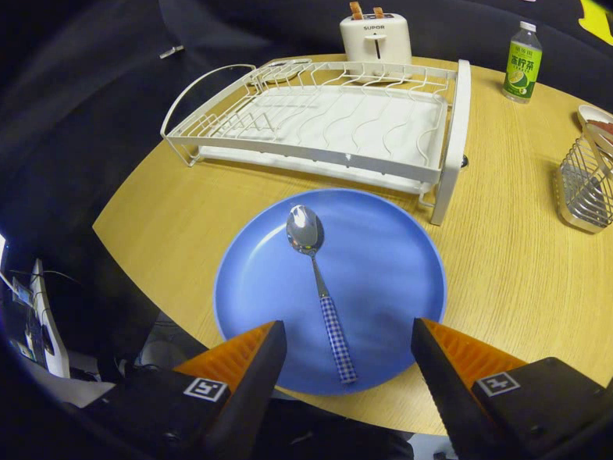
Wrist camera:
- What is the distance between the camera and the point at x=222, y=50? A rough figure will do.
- 0.71 metres.
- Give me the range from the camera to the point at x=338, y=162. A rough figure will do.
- 0.22 metres.
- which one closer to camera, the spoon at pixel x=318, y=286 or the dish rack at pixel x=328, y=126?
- The spoon.
